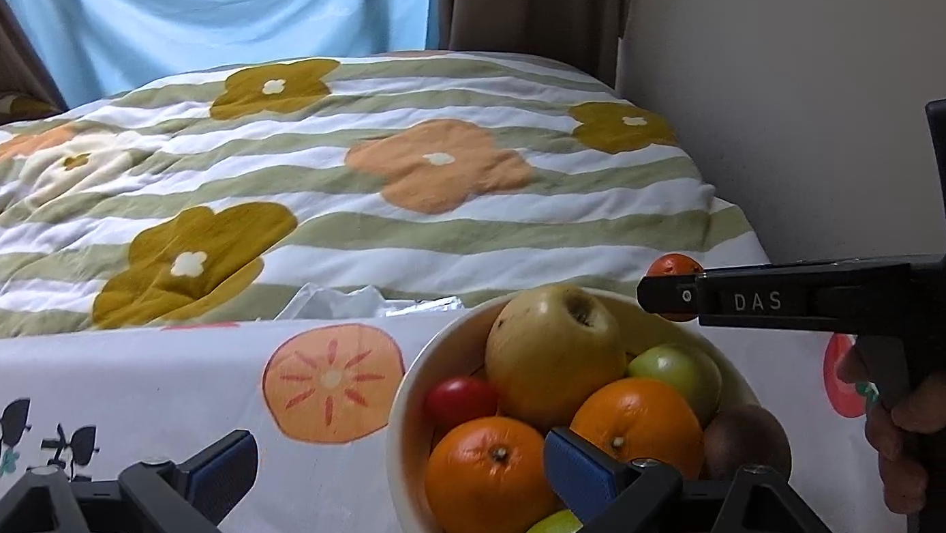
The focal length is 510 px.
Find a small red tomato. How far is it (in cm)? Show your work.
Location: (459, 401)
Opposite edges: (427, 413), (493, 389)
Size in pixels = sqrt((493 - 427)^2 + (413 - 389)^2) = 70 px
Actual size ≈ 3.4 cm
Depth = focal length * actual size / size in pixels = 510 * 3.4 / 70 = 24.8 cm
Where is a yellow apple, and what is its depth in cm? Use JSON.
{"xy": [553, 353], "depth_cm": 22.1}
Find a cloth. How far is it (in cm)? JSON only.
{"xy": [137, 394], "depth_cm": 27.8}
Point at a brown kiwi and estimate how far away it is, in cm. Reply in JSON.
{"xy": [747, 439], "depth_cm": 18.2}
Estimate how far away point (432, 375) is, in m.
0.25
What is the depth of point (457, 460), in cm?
20.1
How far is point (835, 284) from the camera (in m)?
0.12
